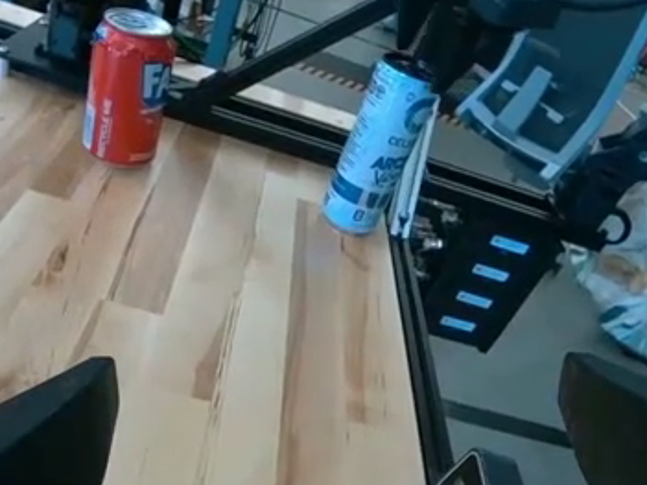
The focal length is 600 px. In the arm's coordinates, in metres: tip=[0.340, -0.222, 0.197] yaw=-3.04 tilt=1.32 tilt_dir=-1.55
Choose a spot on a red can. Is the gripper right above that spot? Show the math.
Red can: pixel (135, 35)
Spot straight below the gripper: below the image
Gap right in the image ~ -0.114 m
Gap up in the image ~ 0.418 m
Image right, in the arm's axes = (cos(yaw), sin(yaw)) = (cos(-3.04), sin(-3.04)) = (-0.995, -0.101)
Image up, in the arm's axes = (-sin(yaw), cos(yaw)) = (0.101, -0.995)
Move = gap right * image right + gap up * image up = -0.114 * (-0.995, -0.101) + 0.418 * (0.101, -0.995) = (0.156, -0.404) m
Goal = tip + move = (0.340, -0.222) + (0.156, -0.404) = (0.496, -0.626) m
Distance to move = sqrt(0.156**2 + (-0.404)**2) = 0.433 m
Lined up (within 0.02 m)? 0.433 >= 0.02, so no
